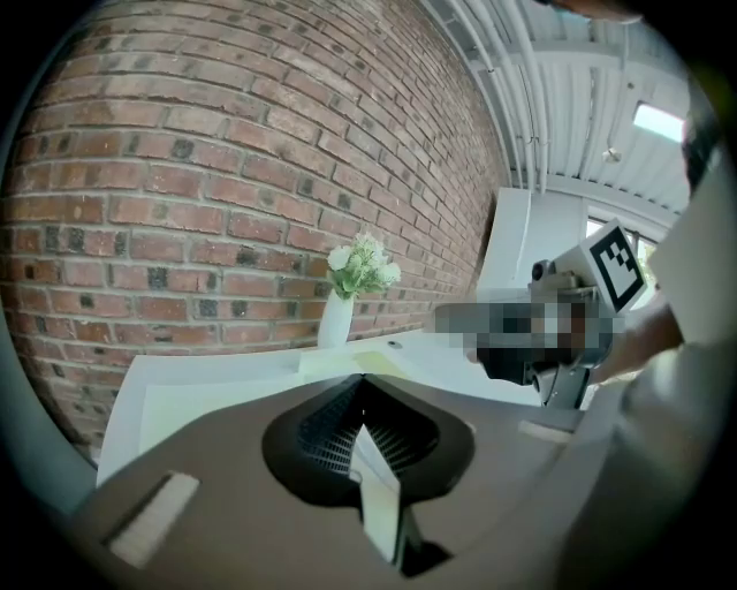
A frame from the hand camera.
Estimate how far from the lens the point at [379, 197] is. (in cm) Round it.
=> 47cm
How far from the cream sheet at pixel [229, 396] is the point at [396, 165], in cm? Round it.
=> 71cm
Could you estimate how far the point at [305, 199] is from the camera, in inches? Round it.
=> 14in
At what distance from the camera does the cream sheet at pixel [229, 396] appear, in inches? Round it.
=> 9in
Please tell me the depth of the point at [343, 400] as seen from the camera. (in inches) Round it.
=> 3in
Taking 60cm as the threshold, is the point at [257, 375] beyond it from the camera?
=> nope
